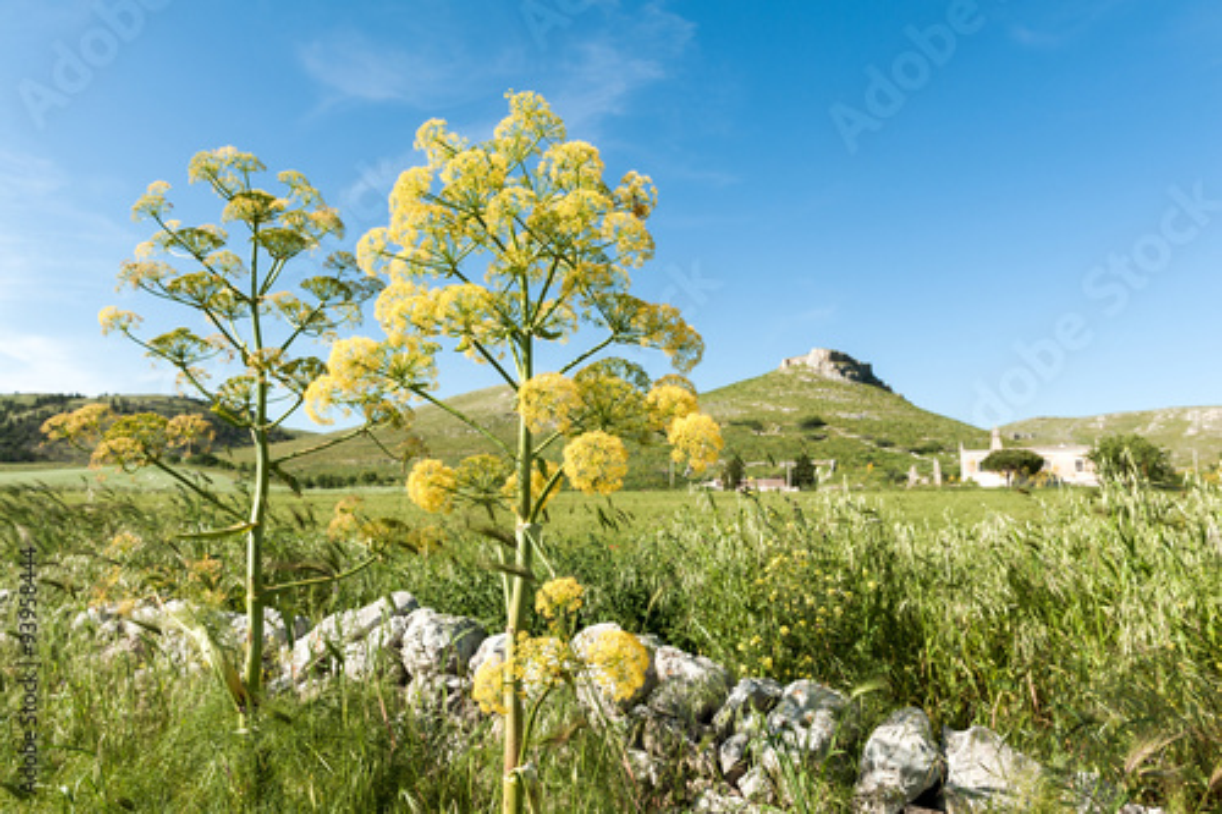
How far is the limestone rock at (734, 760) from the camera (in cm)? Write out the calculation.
Edge pixels: (734, 734), (733, 781)
True span ≈ 23.8 cm
Span in the image = √((734 − 733)² + (781 − 734)²) = 47 px
Focal length ≈ 670 px
Distance from the camera = focal length × true span / span in the image = 670 × 23.8 / 47 = 339.3 cm
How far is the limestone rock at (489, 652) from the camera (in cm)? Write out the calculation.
Edge pixels: (506, 633), (470, 678)
True span ≈ 37.5 cm
Span in the image = √((506 − 470)² + (678 − 633)²) = 58 px
Distance from the camera = focal length × true span / span in the image = 670 × 37.5 / 58 = 433.2 cm
